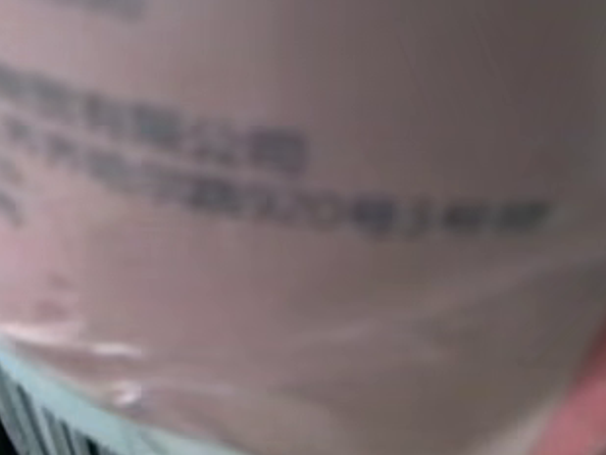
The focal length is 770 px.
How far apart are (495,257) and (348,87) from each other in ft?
0.048

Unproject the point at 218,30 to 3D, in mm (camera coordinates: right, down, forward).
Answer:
(-5, -11, 41)

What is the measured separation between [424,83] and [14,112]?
24 millimetres

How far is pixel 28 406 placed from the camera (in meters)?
0.059

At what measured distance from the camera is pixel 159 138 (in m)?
0.044

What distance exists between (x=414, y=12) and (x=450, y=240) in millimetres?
14

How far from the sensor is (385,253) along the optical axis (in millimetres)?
47

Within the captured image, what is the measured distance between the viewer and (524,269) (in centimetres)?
4.9

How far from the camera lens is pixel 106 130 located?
45 mm

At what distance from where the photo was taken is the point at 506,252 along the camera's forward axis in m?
0.048

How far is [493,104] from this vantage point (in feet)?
0.142

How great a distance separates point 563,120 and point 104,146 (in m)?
0.027

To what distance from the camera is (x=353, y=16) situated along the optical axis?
4.0 centimetres

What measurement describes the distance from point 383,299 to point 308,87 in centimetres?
1.4

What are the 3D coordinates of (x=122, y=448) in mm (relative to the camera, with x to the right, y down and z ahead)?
(-13, 16, 54)

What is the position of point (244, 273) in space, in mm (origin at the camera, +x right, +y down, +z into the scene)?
(-4, 3, 48)

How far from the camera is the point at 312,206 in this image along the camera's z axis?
4.5cm
